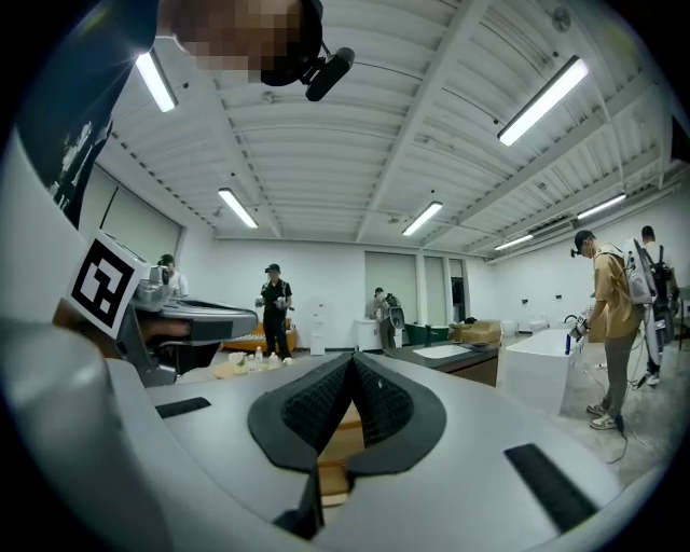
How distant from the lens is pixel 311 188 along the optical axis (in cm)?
231.9

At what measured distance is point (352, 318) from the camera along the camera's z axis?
12.212 ft

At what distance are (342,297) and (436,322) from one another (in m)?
2.75

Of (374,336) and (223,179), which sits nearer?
(223,179)

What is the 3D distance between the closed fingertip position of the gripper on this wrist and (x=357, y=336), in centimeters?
381.4

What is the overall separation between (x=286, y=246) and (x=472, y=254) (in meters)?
5.57

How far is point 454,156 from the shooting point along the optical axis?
1555mm

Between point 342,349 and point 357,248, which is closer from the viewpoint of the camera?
point 342,349

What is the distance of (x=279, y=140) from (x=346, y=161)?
2.744 feet

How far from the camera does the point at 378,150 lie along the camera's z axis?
1.63m

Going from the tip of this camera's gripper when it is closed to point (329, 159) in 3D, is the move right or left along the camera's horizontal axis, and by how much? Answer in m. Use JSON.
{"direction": "left", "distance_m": 0.294}

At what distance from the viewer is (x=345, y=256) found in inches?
157.43

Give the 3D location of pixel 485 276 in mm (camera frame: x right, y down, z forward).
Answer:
(4387, 57, 4555)

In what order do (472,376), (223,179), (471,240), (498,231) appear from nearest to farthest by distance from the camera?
(472,376), (223,179), (498,231), (471,240)

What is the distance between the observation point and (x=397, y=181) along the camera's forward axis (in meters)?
2.15

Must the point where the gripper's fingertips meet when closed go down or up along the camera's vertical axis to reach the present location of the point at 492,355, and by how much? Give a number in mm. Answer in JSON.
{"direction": "down", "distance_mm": 520}

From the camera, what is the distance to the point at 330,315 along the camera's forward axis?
11.995ft

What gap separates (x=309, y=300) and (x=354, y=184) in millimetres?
2586

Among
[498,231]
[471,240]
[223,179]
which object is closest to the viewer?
[223,179]

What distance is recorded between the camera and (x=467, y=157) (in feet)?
5.03

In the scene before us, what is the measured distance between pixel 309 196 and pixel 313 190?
18.7 cm

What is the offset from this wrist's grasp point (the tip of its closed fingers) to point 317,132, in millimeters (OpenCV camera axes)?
(-376, -1570, 1277)

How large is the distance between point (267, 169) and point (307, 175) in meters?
0.56

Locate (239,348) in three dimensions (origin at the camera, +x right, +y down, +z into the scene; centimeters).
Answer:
(-223.4, 145.6, 266.4)

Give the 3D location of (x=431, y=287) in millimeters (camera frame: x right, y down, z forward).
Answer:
(2230, 357, 4387)

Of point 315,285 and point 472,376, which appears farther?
point 315,285

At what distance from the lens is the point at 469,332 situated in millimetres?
3059
